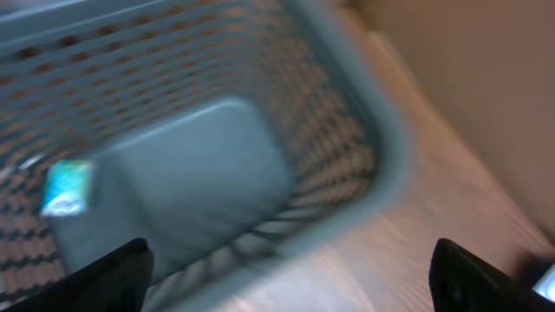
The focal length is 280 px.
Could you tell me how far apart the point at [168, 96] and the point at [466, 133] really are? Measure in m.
0.606 m

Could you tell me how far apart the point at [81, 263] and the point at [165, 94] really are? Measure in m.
0.269 m

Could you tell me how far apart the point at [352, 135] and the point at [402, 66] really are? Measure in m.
0.468 m

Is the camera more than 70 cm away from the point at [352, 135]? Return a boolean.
false

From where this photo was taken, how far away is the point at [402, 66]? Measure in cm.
66.0 cm

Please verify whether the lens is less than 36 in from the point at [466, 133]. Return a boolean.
true

